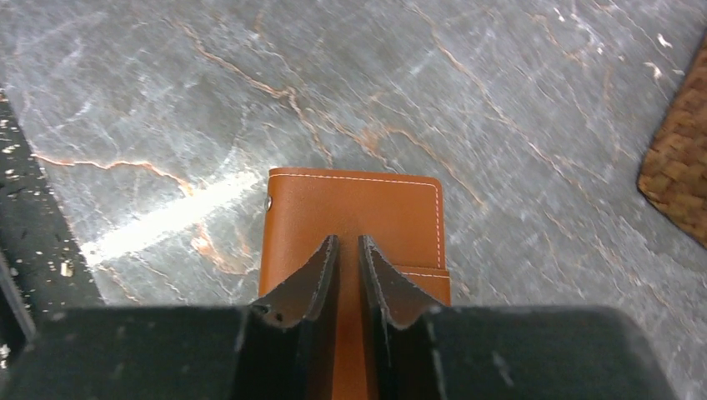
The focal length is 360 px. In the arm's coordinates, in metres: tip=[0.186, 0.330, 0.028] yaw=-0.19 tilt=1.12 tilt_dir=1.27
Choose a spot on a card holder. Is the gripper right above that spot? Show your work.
Card holder: pixel (347, 204)
Spot straight below the gripper: (347, 243)
Error right in the picture ≈ 0.000 m
Error up in the picture ≈ 0.016 m
Picture right, in the arm's axes = (cos(yaw), sin(yaw)) = (cos(-0.19), sin(-0.19)) = (0.982, -0.189)
Picture up, in the arm's axes = (-sin(yaw), cos(yaw)) = (0.189, 0.982)
Move = error right × picture right + error up × picture up = 0.000 × (0.982, -0.189) + 0.016 × (0.189, 0.982) = (0.003, 0.016) m
Goal = tip + move = (0.186, 0.330) + (0.003, 0.016) = (0.189, 0.346) m
Distance to move = √(0.003² + 0.016²) = 0.016 m
Lined up (within 0.02 m)? 0.016 < 0.02, so yes
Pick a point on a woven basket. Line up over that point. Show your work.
Woven basket: pixel (674, 170)
Spot straight below the gripper: (347, 243)
Error right in the picture ≈ 0.176 m
Error up in the picture ≈ 0.040 m
Picture right, in the arm's axes = (cos(yaw), sin(yaw)) = (cos(-0.19), sin(-0.19)) = (0.982, -0.189)
Picture up, in the arm's axes = (-sin(yaw), cos(yaw)) = (0.189, 0.982)
Move = error right × picture right + error up × picture up = 0.176 × (0.982, -0.189) + 0.040 × (0.189, 0.982) = (0.180, 0.006) m
Goal = tip + move = (0.186, 0.330) + (0.180, 0.006) = (0.366, 0.336) m
Distance to move = √(0.180² + 0.006²) = 0.180 m
Lined up already (within 0.02 m)? 0.180 ≥ 0.02, so no
